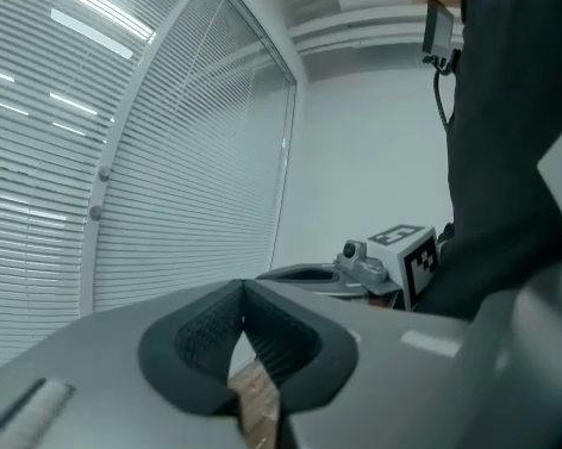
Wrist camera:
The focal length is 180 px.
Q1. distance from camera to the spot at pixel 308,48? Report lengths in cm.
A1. 88.7 centimetres

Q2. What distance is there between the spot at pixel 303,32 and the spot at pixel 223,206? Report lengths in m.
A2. 1.225 metres

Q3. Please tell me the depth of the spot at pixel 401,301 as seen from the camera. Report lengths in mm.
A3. 143 millimetres

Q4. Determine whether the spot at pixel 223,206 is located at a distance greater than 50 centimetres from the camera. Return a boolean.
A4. true

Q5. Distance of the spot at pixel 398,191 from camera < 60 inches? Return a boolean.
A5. true

